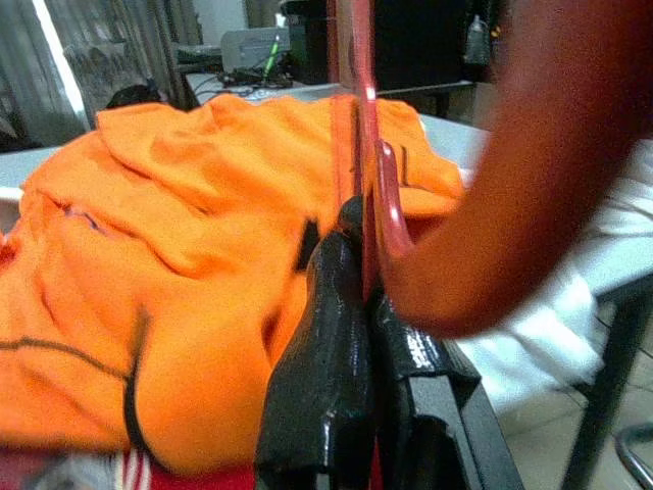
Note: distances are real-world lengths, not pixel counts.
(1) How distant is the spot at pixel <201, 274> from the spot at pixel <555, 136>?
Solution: roughly 0.186 m
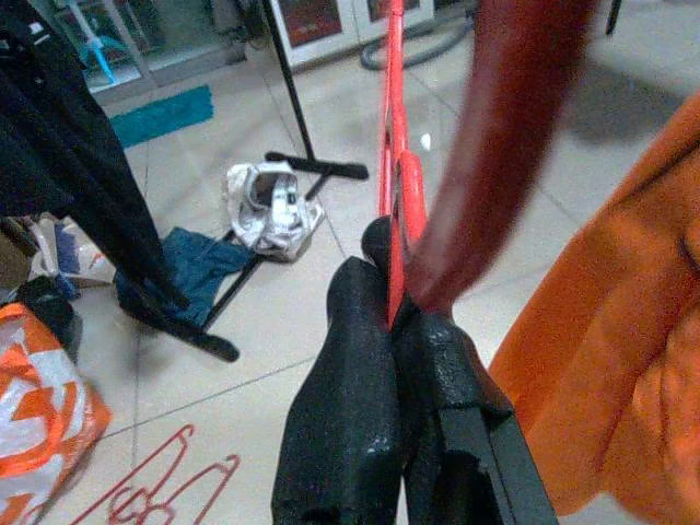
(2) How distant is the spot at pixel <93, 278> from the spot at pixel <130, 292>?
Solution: roughly 0.236 m
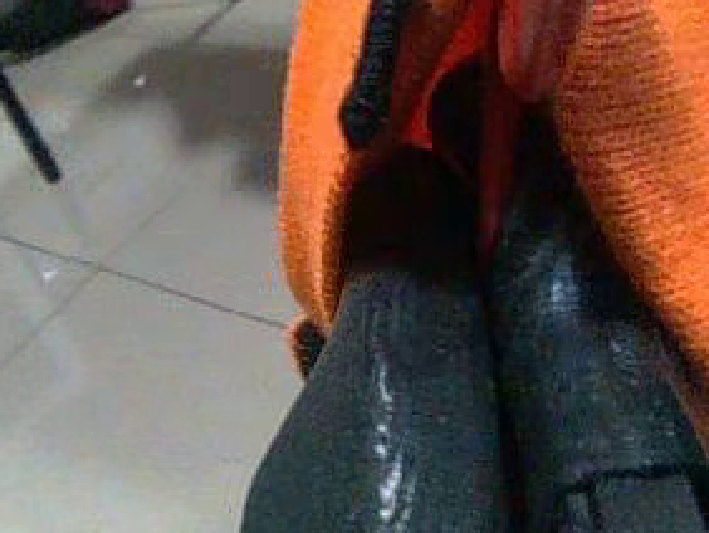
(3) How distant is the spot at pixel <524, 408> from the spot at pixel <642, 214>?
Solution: roughly 0.018 m
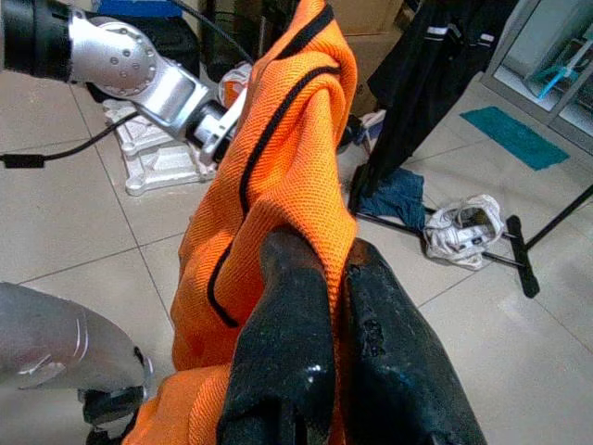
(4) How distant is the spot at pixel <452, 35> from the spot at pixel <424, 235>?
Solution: roughly 0.613 m
